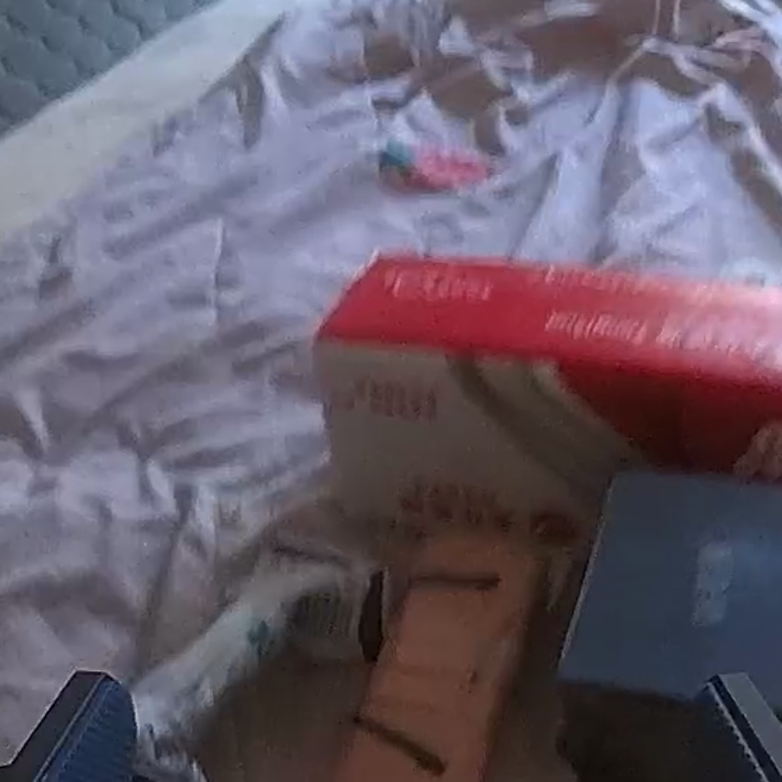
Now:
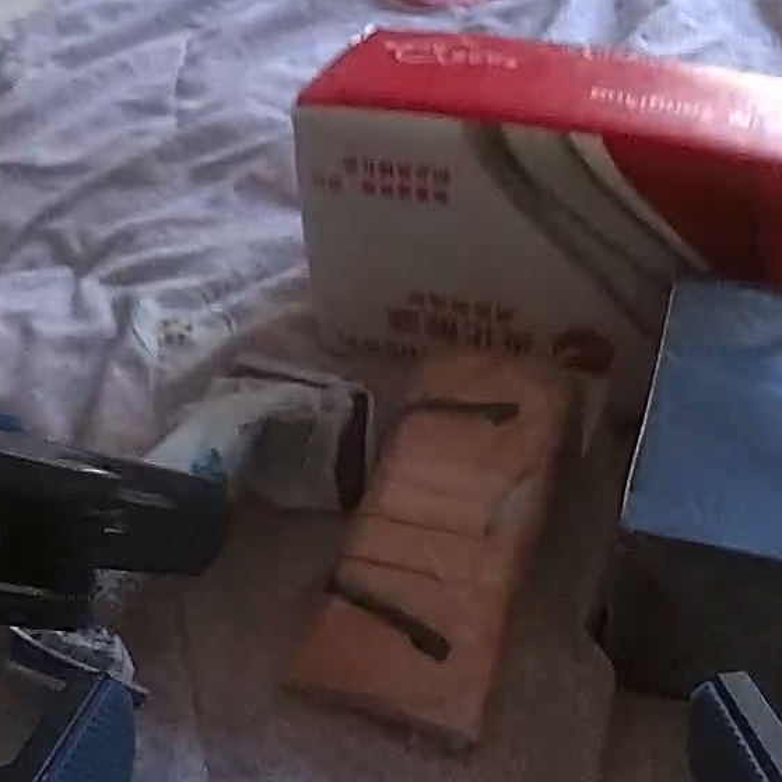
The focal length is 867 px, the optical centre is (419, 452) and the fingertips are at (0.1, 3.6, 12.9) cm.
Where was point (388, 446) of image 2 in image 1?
[399, 612]
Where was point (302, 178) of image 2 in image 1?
[323, 394]
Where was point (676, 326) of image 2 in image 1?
[612, 513]
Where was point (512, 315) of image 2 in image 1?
[496, 497]
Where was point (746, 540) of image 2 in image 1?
[658, 684]
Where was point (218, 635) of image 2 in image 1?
[270, 761]
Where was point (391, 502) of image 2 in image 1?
[400, 656]
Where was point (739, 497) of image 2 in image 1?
[652, 650]
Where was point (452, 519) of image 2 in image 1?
[447, 668]
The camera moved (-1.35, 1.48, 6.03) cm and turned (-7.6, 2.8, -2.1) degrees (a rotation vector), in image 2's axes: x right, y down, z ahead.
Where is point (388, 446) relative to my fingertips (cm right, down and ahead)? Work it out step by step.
Match in image 1: (399, 612)
Lens distortion: small
Corrected for the turn = (399, 612) rotated by (7.6, -2.8, 2.1) degrees = (353, 494)
Shift in y = 494 − 446 = 48 px
Pixels from centre = 494 − 452 = 42 px
Depth = (focal length × move down − pixels from centre × move ahead) / shift = (867 × 1.48 − 42 × 6.03) / 48 = (1283.16 − 253.26) / 48 = 1029.9 / 48 = 21.5 cm
Right of the camera = (x − centre x) × depth / focal length = (388 − 419) × 21.5 / 867 = -0.8 cm
Down from the camera = (y − centre y) × depth / focal length = (446 − 452) × 21.5 / 867 = -0.1 cm
Offset = (right, down, depth) − fingertips = (-0.8, -0.1, 21.5) − (0.1, 3.6, 12.9) = (-0.9, -3.7, 8.6) cm
Between the fingers? no
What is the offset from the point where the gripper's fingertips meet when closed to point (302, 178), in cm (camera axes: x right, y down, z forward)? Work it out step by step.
Match in image 1: (323, 394)
Lens distortion: too large to triangulate
Depth by eye ≈ 21.8 cm
Right of the camera ≈ -3.1 cm
Down from the camera ≈ -7.2 cm
Offset = (right, down, depth) − fingertips = (-3.1, -7.2, 21.8) − (0.1, 3.6, 12.9) = (-3.2, -10.8, 8.9) cm
Between the fingers? no
